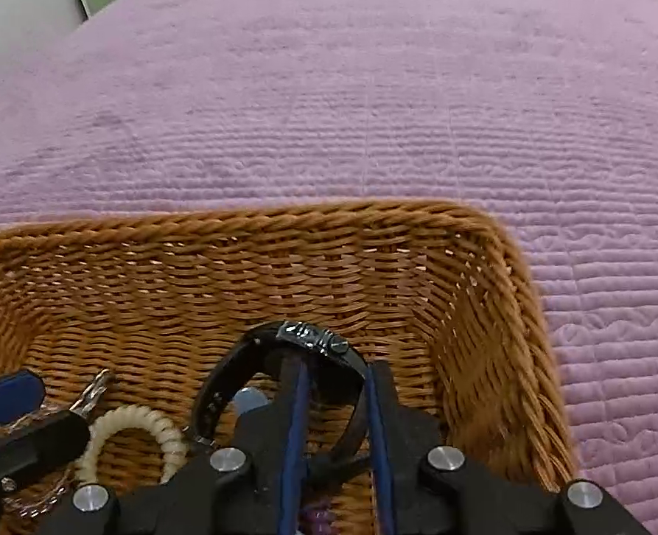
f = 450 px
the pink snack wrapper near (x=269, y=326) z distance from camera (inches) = not in this picture
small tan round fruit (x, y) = can't see any small tan round fruit
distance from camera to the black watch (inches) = 6.2
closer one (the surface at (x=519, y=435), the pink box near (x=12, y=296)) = not in this picture
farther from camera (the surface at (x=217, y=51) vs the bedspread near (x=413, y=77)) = surface at (x=217, y=51)
